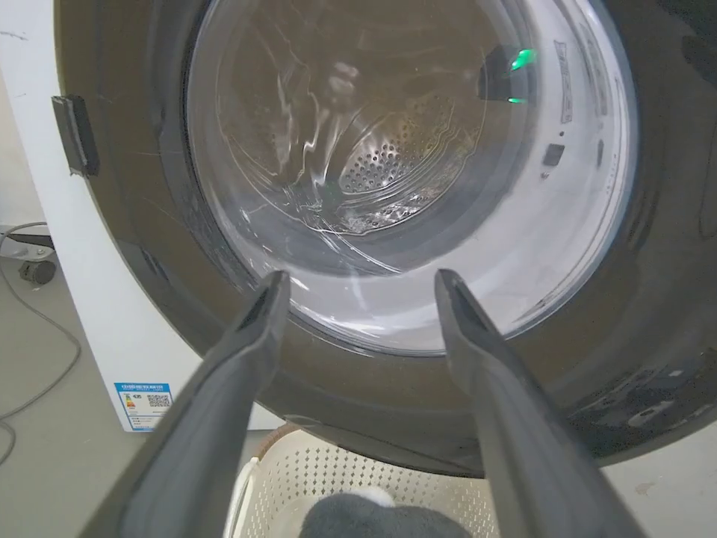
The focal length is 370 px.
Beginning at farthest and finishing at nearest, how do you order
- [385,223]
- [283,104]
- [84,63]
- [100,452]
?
[100,452] > [385,223] > [283,104] > [84,63]

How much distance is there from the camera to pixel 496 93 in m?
0.34

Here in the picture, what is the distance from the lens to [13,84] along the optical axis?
0.916 ft

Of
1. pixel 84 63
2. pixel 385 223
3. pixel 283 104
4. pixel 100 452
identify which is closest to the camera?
pixel 84 63

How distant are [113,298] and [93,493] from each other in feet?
0.99

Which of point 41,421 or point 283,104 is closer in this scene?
point 283,104

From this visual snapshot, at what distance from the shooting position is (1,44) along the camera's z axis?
26.3cm

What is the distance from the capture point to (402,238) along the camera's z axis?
1.395 ft

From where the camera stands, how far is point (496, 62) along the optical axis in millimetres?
321

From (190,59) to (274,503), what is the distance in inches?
19.43

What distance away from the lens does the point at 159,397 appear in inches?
19.70

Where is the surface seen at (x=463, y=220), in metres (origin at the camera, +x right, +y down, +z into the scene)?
(0.119, -0.056, 0.412)

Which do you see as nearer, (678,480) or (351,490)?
(351,490)

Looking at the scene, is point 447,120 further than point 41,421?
No

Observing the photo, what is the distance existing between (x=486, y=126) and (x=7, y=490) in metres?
0.76

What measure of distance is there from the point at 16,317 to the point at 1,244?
22.6 centimetres

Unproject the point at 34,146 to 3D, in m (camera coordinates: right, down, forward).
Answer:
(-0.278, -0.105, 0.307)

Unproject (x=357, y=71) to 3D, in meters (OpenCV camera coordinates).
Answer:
(-0.002, -0.186, 0.337)

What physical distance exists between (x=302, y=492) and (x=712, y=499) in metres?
0.67

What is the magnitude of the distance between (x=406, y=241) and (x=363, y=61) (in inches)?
7.60

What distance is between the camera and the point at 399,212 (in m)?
0.42

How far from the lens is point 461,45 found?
32.0cm

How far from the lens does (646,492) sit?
56.9 centimetres
